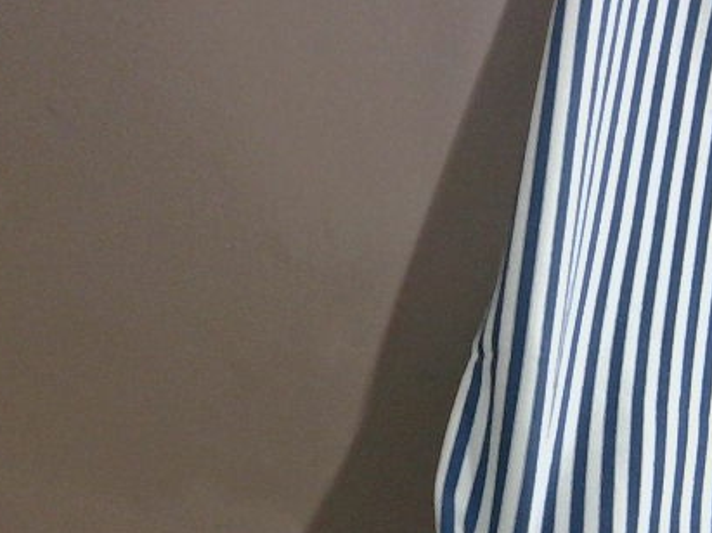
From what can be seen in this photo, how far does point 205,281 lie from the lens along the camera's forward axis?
0.652 feet

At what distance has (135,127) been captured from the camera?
0.199m

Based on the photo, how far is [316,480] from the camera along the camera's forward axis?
0.199 meters

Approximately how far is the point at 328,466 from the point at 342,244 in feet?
0.181

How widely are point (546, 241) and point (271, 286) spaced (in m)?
0.068

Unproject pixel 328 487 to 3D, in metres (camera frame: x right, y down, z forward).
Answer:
(-0.007, 0.055, 0.199)

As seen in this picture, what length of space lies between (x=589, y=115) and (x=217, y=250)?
100 mm

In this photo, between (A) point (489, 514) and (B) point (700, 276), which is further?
(B) point (700, 276)

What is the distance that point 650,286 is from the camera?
20.5cm

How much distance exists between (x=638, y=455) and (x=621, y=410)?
1.2 centimetres

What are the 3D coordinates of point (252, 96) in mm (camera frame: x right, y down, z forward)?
(-25, -42, 201)

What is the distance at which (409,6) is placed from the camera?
20.4cm

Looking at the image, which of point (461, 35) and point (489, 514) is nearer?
point (489, 514)

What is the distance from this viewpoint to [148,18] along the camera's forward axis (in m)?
0.199

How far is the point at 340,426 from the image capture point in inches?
7.88

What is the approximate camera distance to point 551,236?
19.4 cm

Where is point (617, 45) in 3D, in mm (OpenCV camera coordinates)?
(68, -58, 207)

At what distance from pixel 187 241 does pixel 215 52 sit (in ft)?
0.153

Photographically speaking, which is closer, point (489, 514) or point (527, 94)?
point (489, 514)

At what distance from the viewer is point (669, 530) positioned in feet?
0.655

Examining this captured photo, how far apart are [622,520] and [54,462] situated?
0.139 meters
